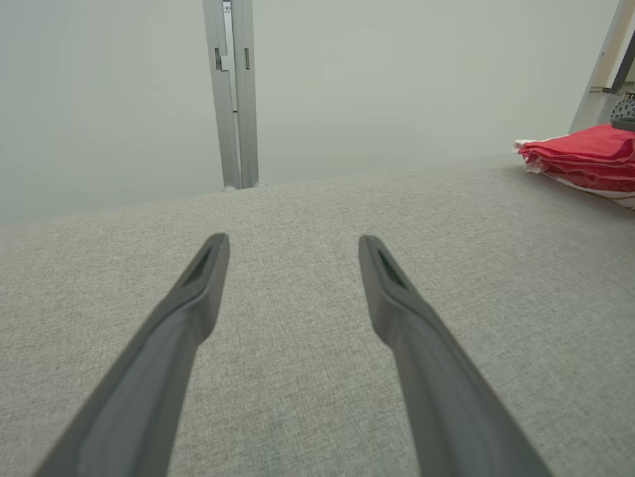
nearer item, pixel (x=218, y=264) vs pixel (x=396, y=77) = Pixel (x=218, y=264).
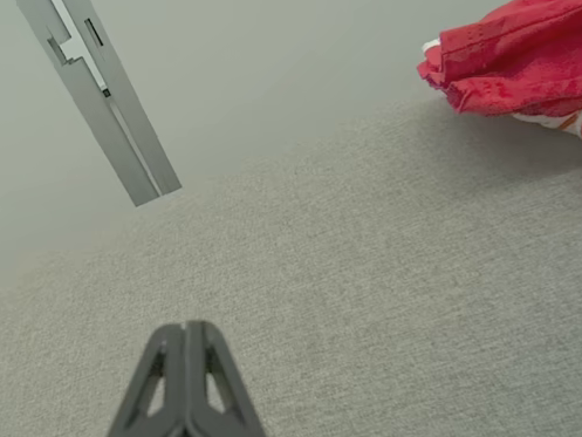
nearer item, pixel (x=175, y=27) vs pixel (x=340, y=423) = Pixel (x=340, y=423).
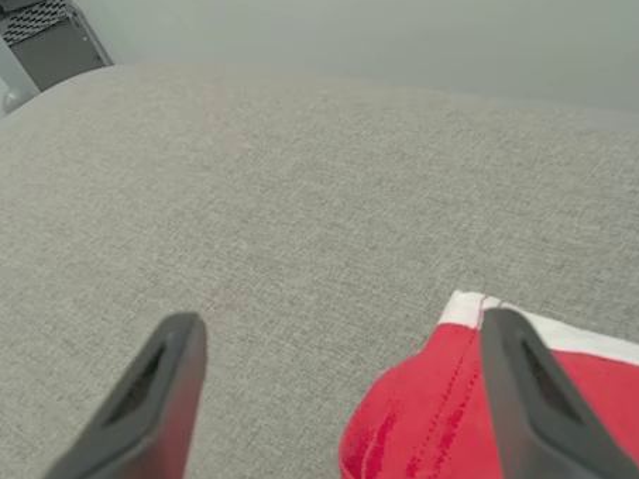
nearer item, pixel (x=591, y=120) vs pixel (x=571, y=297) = Pixel (x=571, y=297).
